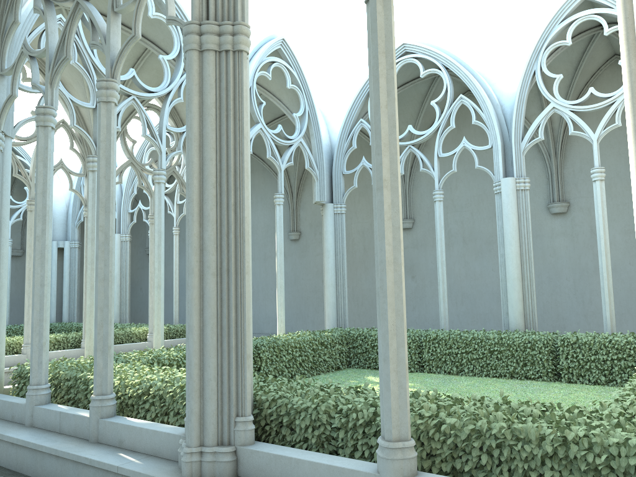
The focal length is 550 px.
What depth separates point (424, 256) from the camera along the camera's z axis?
56.7 feet

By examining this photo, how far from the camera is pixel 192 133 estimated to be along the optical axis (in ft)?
14.9

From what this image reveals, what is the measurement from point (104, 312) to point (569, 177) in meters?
13.2

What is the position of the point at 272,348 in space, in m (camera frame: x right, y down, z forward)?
(-0.87, 2.12, 10.58)

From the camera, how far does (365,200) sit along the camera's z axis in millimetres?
18715

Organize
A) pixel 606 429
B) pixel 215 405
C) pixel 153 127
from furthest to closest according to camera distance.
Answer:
1. pixel 153 127
2. pixel 215 405
3. pixel 606 429

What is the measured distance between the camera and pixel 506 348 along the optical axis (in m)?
10.4

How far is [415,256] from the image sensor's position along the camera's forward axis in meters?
17.5

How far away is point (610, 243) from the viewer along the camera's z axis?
46.6 feet

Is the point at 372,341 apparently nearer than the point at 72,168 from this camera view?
Yes

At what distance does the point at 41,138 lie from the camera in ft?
21.4

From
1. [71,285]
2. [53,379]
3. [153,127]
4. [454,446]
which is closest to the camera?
[454,446]

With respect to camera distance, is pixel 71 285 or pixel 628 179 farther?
pixel 71 285

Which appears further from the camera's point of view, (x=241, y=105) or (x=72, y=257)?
(x=72, y=257)

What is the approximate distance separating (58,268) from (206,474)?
2000 cm

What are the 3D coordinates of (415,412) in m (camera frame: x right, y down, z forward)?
(0.72, 1.28, 4.07)

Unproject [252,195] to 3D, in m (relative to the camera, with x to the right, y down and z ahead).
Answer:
(-2.60, -1.69, 21.86)

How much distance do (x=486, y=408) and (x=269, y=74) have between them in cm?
1005

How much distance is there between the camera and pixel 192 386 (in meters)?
4.34

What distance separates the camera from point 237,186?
14.9ft

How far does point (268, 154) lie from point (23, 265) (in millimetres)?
17624

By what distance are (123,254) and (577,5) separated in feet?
51.4

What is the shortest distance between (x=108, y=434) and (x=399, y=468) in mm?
3163
